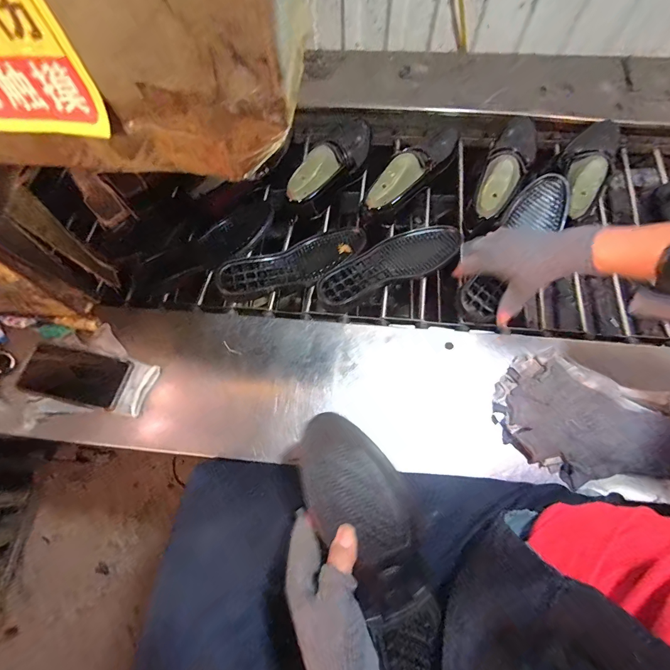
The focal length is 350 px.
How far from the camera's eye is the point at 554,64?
2.400 ft

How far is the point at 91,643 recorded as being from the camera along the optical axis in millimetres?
1023

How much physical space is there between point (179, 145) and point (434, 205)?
832mm

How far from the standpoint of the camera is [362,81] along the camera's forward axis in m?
0.82

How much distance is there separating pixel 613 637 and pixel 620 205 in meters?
0.82

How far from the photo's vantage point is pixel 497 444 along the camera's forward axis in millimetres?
482

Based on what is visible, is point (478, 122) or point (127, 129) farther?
point (478, 122)

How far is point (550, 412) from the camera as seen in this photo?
1.545ft

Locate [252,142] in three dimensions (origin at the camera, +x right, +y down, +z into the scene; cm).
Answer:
(-5.5, -12.8, 23.5)

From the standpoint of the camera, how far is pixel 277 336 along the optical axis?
1.794ft

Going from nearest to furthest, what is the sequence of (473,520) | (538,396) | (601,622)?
(601,622), (473,520), (538,396)

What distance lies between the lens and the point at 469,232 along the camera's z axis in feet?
2.17

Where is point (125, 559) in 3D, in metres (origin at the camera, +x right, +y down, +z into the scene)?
(-0.639, 0.684, 1.066)

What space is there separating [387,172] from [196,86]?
0.47 m

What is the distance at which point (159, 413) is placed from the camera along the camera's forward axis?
508mm

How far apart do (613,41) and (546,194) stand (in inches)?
19.81

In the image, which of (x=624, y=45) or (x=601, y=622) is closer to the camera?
(x=601, y=622)

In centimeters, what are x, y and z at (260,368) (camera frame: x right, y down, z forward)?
(-11.3, 5.1, 53.6)

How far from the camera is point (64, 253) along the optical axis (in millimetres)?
501

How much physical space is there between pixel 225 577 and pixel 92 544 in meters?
1.04

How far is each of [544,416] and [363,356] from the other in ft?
0.84

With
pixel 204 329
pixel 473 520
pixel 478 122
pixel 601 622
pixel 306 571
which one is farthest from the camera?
pixel 478 122

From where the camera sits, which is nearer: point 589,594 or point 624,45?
point 589,594
